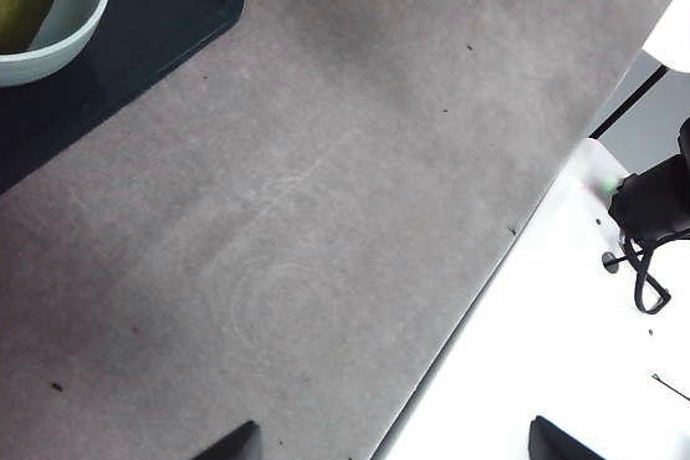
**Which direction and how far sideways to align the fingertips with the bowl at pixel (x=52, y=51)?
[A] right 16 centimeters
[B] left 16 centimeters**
B

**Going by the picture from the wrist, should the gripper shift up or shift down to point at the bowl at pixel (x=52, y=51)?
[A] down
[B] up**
B

